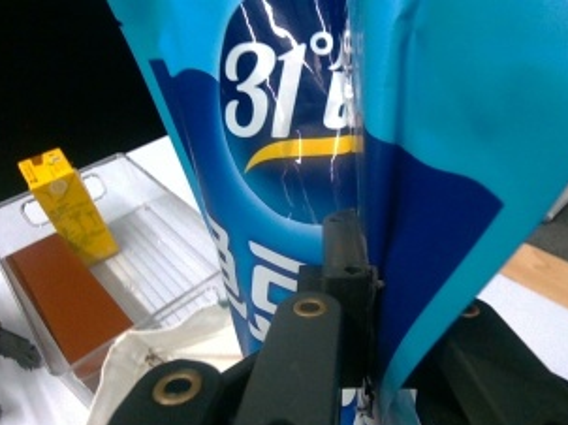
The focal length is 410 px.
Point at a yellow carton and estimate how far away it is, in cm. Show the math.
Position in the image: (53, 181)
Opposite edges: (40, 155), (96, 260)
Span in the image = √((96 - 40)² + (260 - 155)²) = 119 px
True span ≈ 11.8 cm
Depth = focal length · true span / span in the image = 410 · 11.8 / 119 = 40.7 cm
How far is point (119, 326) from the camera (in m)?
0.30
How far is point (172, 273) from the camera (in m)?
0.43
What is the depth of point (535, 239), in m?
1.30
